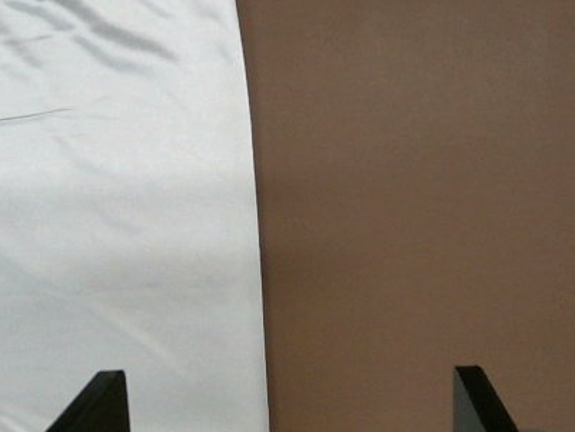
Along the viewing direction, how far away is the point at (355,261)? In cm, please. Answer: 60.5 cm
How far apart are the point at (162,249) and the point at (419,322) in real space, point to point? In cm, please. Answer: 29.3 cm
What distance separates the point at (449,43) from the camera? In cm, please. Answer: 55.7 cm
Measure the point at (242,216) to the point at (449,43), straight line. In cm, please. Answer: 28.7 cm
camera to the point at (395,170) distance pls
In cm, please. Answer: 58.5 cm
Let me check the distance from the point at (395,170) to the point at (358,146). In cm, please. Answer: 4.8 cm
